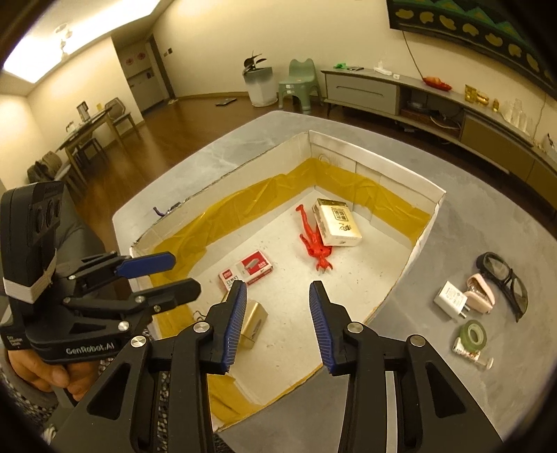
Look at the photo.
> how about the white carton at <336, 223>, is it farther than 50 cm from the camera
No
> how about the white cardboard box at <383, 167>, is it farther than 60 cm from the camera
No
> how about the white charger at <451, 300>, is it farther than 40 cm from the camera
No
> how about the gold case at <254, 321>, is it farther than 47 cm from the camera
No
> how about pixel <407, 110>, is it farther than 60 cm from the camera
Yes
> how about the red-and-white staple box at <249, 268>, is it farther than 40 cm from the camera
No
